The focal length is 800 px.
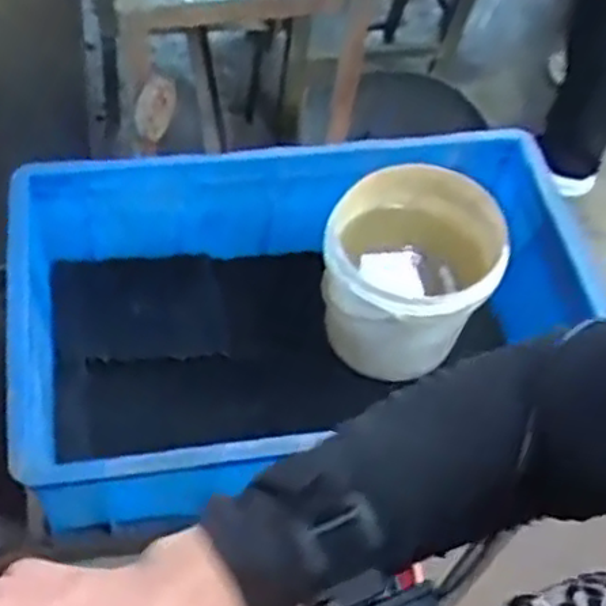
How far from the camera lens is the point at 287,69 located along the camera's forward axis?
2.038 metres

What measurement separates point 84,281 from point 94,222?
0.065m

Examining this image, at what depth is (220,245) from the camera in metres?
0.887

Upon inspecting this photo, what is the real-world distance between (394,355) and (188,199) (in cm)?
25.5

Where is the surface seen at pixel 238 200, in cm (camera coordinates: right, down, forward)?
(-6.7, -9.6, 82.0)

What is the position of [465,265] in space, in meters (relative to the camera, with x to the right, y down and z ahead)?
(0.161, -0.031, 0.876)

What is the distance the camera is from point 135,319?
2.637 feet

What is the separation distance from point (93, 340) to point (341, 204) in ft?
0.909

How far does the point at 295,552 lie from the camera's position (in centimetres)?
32.3

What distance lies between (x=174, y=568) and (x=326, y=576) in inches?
2.60

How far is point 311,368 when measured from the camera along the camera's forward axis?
2.811 feet

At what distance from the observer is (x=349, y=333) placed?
80.8 cm

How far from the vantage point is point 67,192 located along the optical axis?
0.786m

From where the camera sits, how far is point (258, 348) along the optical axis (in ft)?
2.809

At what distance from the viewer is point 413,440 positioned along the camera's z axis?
1.171 feet

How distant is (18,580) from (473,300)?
52.6 cm

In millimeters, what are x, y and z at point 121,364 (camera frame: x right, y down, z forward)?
(-189, 64, 813)
